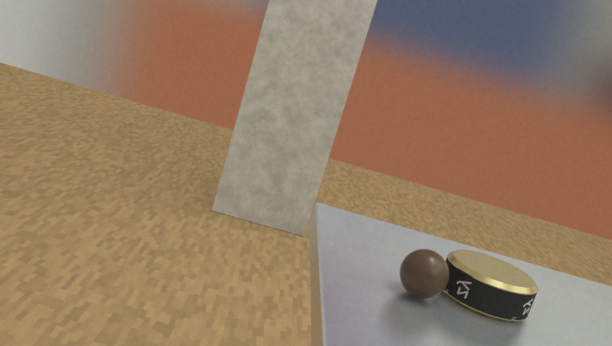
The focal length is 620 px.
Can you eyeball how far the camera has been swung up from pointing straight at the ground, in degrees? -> 78
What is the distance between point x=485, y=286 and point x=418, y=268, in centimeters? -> 6.4
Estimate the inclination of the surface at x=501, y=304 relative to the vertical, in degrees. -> 0
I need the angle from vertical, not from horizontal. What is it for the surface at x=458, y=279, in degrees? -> 0
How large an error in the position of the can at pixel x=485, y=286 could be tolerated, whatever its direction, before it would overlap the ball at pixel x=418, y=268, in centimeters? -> 1.3
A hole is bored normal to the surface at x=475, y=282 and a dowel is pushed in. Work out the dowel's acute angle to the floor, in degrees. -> 1
